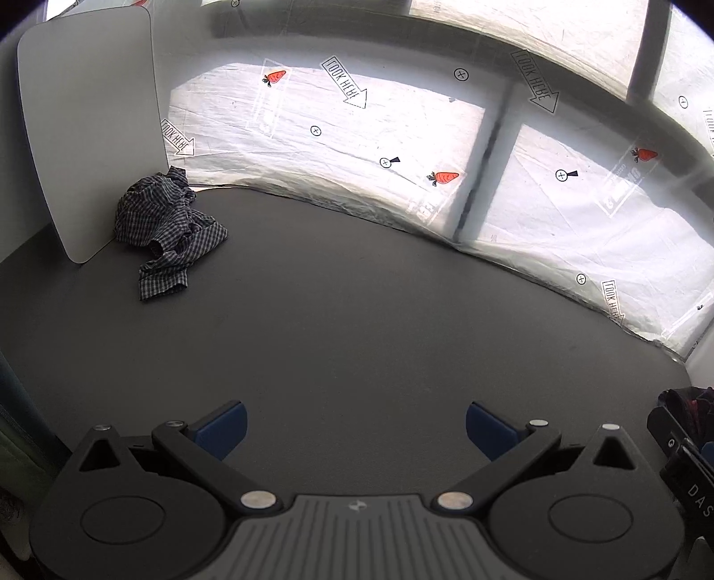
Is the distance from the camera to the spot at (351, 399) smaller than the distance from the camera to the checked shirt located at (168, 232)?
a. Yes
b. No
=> a. Yes
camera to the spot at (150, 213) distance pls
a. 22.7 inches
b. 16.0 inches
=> a. 22.7 inches
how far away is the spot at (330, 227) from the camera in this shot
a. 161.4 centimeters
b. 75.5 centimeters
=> b. 75.5 centimeters
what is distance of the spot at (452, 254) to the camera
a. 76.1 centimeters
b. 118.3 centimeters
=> a. 76.1 centimeters
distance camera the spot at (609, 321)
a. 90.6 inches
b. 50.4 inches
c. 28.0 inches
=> c. 28.0 inches
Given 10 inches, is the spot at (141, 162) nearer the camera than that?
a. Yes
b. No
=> b. No
